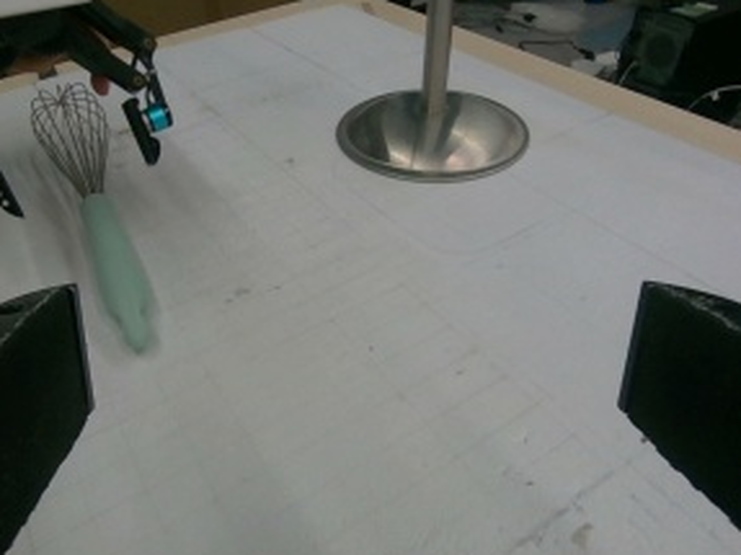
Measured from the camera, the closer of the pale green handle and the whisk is the pale green handle.
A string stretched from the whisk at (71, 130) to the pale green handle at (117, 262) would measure 0.23 m.
